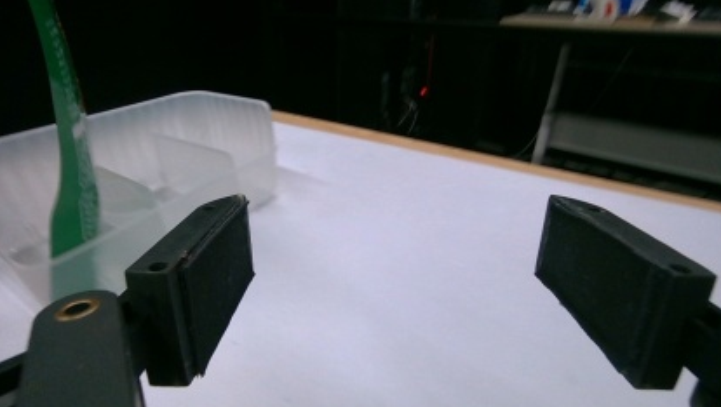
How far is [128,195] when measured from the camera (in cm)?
30.7

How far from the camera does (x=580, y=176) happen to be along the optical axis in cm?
43.9

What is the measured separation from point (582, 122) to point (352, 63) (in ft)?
3.153

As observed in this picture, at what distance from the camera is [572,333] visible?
0.778 feet

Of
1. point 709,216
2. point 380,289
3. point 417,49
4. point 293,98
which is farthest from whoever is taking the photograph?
point 417,49

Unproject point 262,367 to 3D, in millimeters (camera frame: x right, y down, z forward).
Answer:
(-57, 96, 221)

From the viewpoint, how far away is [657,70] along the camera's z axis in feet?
4.406

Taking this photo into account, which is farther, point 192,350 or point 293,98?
point 293,98

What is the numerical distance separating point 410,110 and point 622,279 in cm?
205.2

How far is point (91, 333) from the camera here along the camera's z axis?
0.178ft

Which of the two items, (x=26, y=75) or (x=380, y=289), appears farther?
(x=26, y=75)

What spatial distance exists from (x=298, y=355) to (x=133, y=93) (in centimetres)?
132.8

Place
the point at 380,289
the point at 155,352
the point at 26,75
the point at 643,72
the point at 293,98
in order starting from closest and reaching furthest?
the point at 155,352 → the point at 380,289 → the point at 26,75 → the point at 643,72 → the point at 293,98

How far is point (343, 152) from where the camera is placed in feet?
1.626

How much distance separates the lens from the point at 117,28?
3.793 feet

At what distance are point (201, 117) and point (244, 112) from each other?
0.196ft

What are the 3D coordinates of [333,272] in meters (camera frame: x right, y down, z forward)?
(-0.021, 0.053, 0.292)

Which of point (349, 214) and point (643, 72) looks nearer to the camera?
point (349, 214)

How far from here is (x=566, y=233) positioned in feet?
0.293

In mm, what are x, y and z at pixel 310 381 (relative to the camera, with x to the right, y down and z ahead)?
(-28, 100, 213)

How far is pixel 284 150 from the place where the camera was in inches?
19.82

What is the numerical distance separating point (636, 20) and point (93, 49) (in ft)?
5.152

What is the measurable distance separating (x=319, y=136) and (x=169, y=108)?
0.206 m
